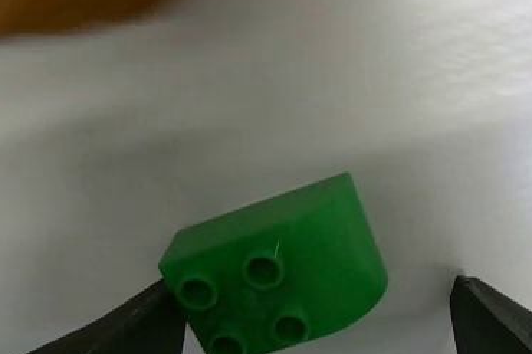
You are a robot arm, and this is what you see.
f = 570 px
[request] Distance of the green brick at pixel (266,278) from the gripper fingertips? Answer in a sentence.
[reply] The gap from the gripper tips to the green brick at pixel (266,278) is around 3.1 cm.
